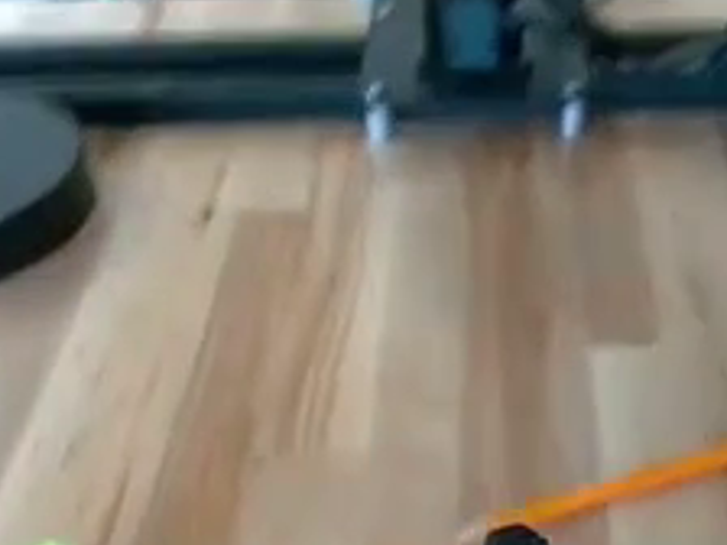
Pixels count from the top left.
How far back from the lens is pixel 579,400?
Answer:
42 cm.
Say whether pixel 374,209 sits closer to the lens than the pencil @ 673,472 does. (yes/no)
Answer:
No.
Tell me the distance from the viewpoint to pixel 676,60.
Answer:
59 cm.
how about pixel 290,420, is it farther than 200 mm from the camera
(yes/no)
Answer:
Yes.
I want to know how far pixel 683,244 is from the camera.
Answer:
50 cm.
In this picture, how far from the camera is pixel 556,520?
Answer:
37 cm.
